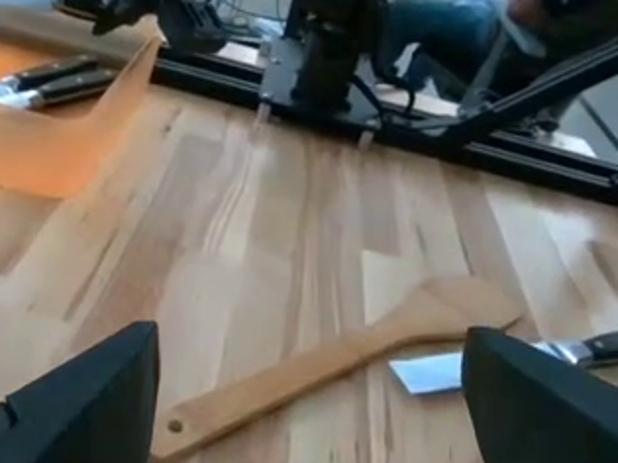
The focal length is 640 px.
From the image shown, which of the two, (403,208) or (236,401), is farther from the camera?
(403,208)

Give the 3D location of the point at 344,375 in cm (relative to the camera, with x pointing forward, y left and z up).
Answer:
(38.5, -2.1, -8.8)

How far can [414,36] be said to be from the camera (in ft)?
8.768

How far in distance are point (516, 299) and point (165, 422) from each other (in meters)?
0.312

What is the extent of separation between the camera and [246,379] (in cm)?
34.9

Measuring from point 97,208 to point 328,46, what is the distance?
30.5cm

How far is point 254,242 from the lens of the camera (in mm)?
476

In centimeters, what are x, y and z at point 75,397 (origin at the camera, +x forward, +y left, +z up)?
(7.4, 2.8, -2.0)

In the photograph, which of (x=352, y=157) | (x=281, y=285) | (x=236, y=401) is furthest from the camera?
(x=352, y=157)

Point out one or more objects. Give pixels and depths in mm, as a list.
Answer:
- table (275, 220): 511 mm

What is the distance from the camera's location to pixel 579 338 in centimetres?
49.2

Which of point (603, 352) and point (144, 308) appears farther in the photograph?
point (603, 352)

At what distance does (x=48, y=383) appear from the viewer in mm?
78

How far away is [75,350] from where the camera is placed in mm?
342

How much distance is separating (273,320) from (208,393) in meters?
0.087

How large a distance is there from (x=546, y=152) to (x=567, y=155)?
0.025m

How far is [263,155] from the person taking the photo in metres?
0.598

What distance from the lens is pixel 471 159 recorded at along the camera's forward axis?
707mm
